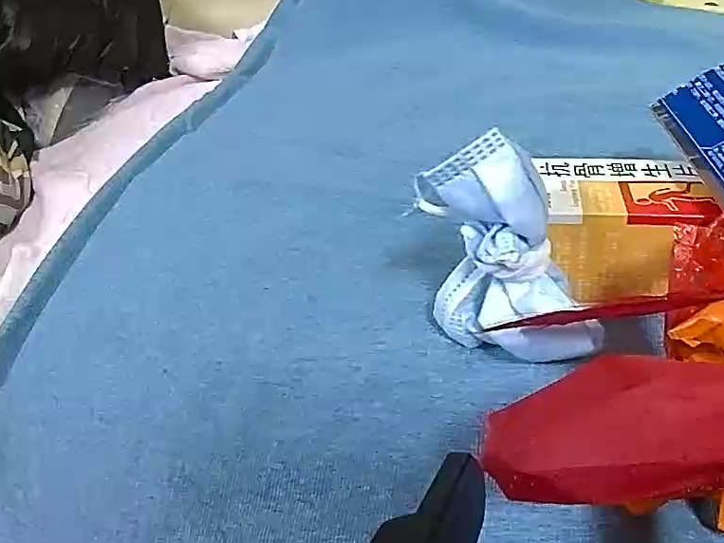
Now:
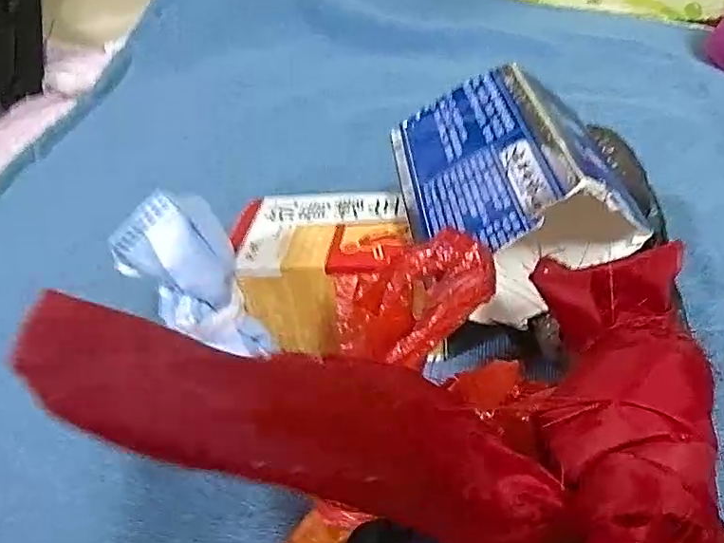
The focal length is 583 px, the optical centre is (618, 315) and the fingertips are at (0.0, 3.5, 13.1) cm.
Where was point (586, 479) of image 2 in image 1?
out of view
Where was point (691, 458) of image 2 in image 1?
out of view
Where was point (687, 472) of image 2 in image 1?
out of view
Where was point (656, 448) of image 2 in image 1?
out of view
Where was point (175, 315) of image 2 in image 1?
[488, 252]
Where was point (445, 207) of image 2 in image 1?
out of view
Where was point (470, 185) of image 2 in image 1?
out of view
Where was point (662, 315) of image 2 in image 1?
out of view
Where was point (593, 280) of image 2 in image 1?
out of view
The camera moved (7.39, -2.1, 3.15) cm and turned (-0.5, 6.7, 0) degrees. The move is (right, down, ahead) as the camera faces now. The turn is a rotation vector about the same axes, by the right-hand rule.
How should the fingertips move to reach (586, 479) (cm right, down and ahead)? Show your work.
Same point in image 1: out of view, so can't triangulate
Estimated depth: about 12.0 cm
Right of the camera = (x - centre x) * depth / focal length = (586 - 618) * 12.0 / 583 = -0.7 cm
Down from the camera = (y - centre y) * depth / focal length = (479 - 315) * 12.0 / 583 = 3.4 cm
From the fingertips = (right, down, depth) - fingertips = (-0.7, 3.4, 12.0) - (0.0, 3.5, 13.1) = (-0.7, -0.1, -1.1) cm
If I closed now, would that point be between the fingertips? yes
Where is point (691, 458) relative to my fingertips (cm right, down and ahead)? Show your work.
Same point in image 1: out of view, so can't triangulate
Estimated depth: about 12.2 cm
Right of the camera = (x - centre x) * depth / focal length = (691 - 618) * 12.2 / 583 = 1.5 cm
Down from the camera = (y - centre y) * depth / focal length = (458 - 315) * 12.2 / 583 = 3.0 cm
From the fingertips = (right, down, depth) - fingertips = (1.5, 3.0, 12.2) - (0.0, 3.5, 13.1) = (1.5, -0.5, -0.9) cm
If I closed now, would that point be between the fingertips? yes
